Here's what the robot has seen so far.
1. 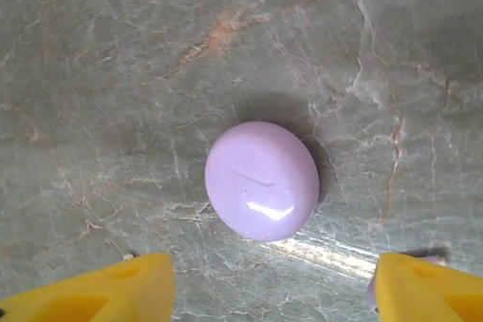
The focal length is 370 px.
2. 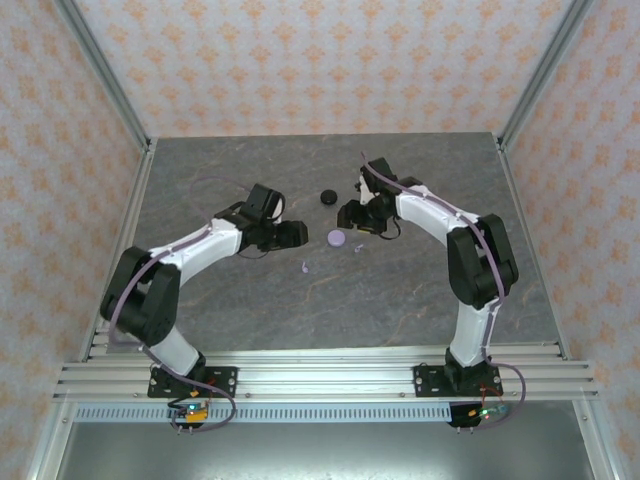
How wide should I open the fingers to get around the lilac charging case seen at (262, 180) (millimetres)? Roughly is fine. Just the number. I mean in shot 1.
48
